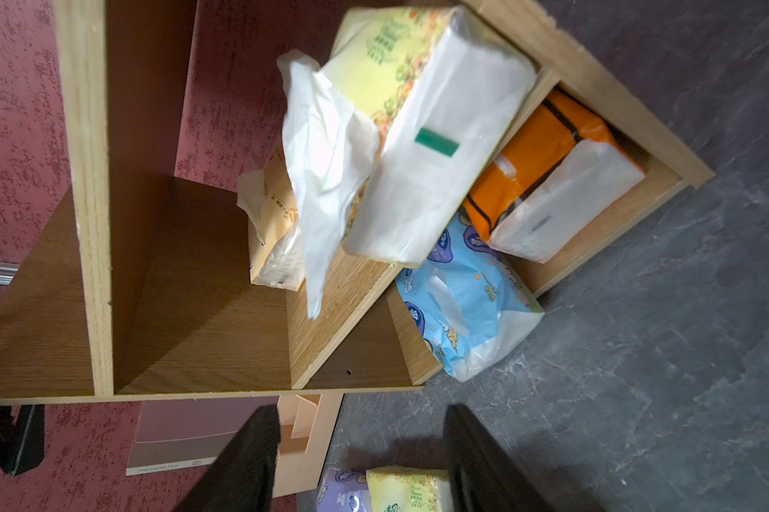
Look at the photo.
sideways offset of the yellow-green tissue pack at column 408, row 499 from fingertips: right by 50 mm
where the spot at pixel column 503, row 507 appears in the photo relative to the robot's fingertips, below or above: below
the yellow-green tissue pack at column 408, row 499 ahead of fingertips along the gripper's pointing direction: 106 mm
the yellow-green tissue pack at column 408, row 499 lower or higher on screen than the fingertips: lower
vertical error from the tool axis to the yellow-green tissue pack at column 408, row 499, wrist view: down by 255 mm
